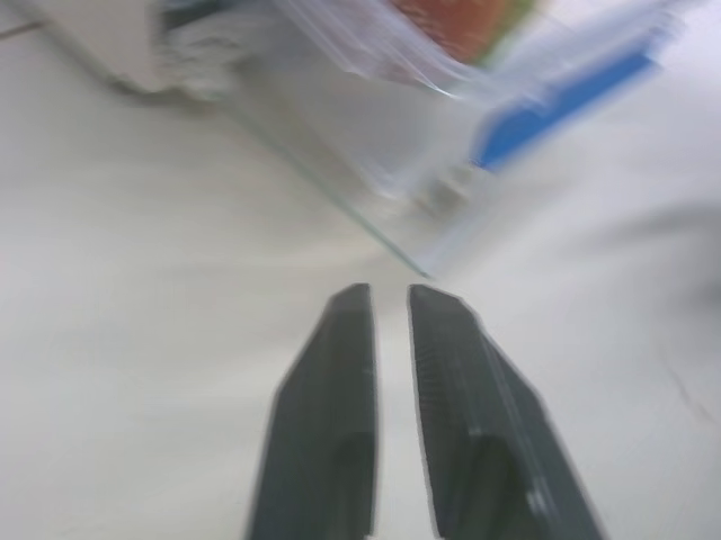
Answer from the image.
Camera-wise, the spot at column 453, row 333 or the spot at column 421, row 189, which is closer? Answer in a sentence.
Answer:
Measured from the camera, the closer of the spot at column 453, row 333 and the spot at column 421, row 189 is the spot at column 453, row 333.
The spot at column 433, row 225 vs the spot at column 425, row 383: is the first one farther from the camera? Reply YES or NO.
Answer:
YES
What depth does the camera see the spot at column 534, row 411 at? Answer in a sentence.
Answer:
Along the camera's viewing axis, the spot at column 534, row 411 is 6.3 cm out.
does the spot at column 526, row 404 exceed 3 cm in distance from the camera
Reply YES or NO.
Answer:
YES
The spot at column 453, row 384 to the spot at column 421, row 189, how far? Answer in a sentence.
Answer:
In the real scene, the spot at column 453, row 384 and the spot at column 421, row 189 are separated by 16.6 cm, point to point.
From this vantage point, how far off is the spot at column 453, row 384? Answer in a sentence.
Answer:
In this image, the depth of the spot at column 453, row 384 is roughly 6.4 cm.
